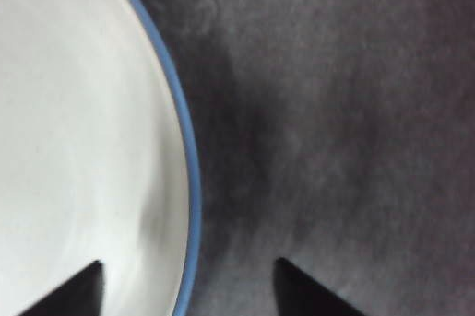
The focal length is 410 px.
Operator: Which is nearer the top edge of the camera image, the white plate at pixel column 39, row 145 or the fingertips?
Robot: the white plate at pixel column 39, row 145
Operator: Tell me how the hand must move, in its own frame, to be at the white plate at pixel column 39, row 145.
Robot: left 5.5 cm, up 2.7 cm and forward 4.1 cm
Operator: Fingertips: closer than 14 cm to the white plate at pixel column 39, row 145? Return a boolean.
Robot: true
